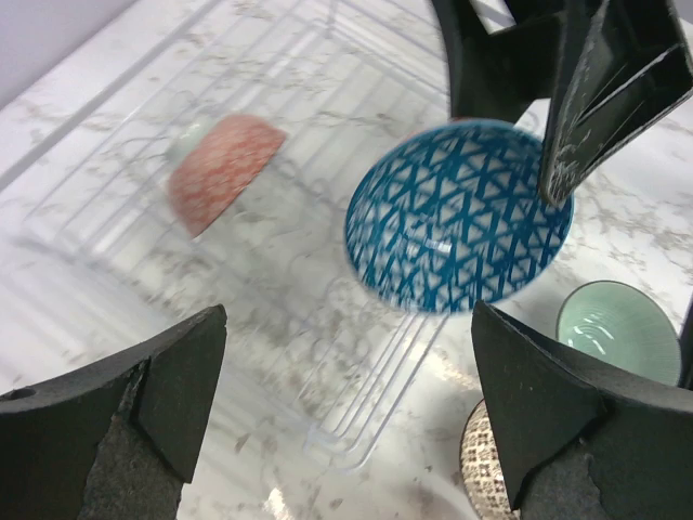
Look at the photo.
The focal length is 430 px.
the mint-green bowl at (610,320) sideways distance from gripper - Right 24.3 centimeters.
